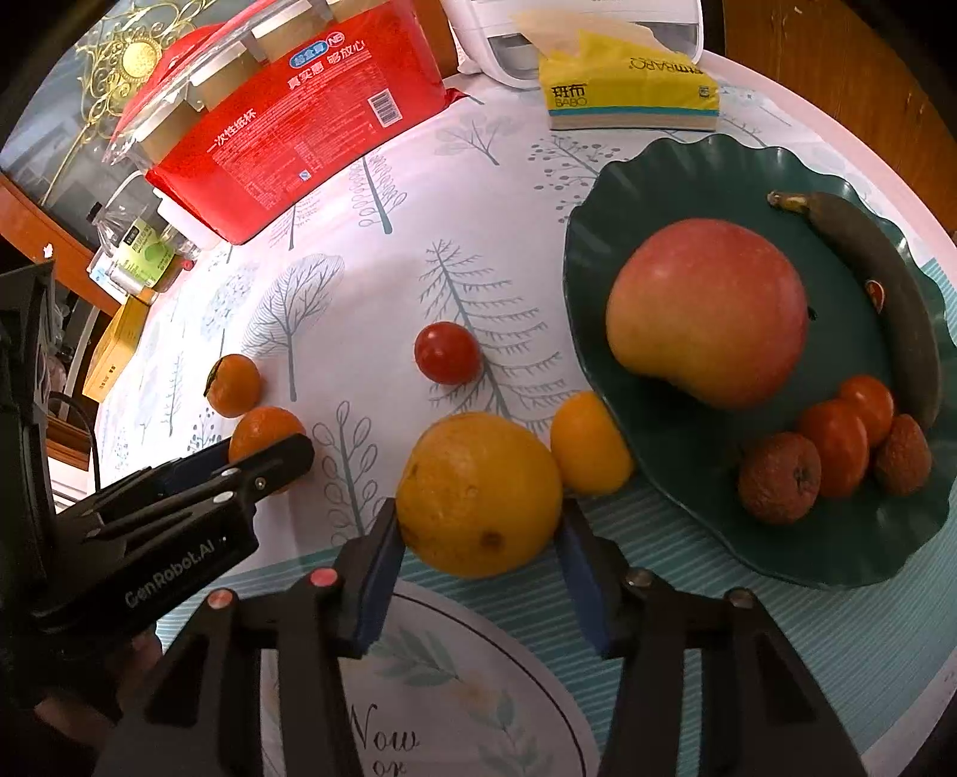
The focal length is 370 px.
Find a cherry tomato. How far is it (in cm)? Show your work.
Pixel: (447, 349)
Edges: (414, 353), (480, 353)
Size in the image = 480 - 414 = 66 px
Actual size ~ 2.7 cm
Distance = focal length * actual size / size in the image = 370 * 2.7 / 66 = 15.1 cm
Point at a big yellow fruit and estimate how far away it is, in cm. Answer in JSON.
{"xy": [479, 486], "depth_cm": 9.4}
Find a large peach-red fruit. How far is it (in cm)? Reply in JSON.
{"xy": [706, 311], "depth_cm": 7.7}
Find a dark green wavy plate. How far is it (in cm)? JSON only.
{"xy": [649, 408], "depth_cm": 11.4}
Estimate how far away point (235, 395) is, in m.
0.18
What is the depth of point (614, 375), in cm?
11.8
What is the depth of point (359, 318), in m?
0.20
